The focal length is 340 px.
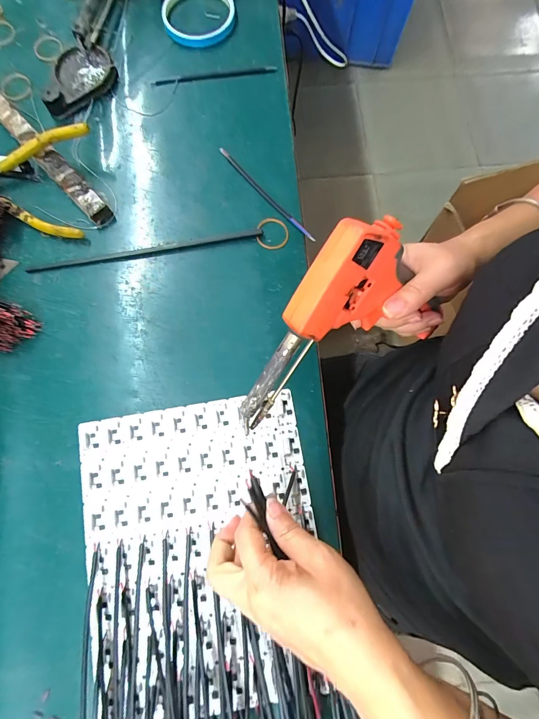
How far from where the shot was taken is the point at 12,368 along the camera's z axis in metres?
0.317

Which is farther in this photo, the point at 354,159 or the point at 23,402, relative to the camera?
the point at 354,159

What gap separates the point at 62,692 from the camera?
0.270 m

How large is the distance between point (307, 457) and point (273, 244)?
0.213 m

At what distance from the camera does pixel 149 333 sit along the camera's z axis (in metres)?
0.328

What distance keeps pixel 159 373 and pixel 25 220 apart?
20.6 centimetres

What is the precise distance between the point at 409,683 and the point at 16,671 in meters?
0.301

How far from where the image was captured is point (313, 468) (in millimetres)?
308

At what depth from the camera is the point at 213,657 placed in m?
0.274

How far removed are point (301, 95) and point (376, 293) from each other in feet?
4.477

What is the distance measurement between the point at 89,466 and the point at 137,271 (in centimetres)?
19.0

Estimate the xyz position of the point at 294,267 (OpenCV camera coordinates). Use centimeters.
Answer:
(2.5, -9.4, 34.2)

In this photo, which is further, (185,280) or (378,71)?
(378,71)

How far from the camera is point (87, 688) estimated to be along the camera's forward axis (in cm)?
27.0

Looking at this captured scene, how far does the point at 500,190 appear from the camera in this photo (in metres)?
0.731

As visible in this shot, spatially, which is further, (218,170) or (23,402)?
(218,170)

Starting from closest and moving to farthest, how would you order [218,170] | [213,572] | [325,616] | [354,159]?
[325,616]
[213,572]
[218,170]
[354,159]

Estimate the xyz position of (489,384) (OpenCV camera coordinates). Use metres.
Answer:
(0.101, 0.011, 0.155)

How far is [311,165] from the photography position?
1.181m

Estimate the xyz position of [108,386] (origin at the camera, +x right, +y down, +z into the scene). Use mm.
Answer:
(-152, 26, 319)

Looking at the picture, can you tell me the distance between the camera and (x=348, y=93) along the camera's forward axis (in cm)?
129.0

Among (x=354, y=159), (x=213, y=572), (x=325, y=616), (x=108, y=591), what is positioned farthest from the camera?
(x=354, y=159)

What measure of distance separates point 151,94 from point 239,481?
16.49 inches
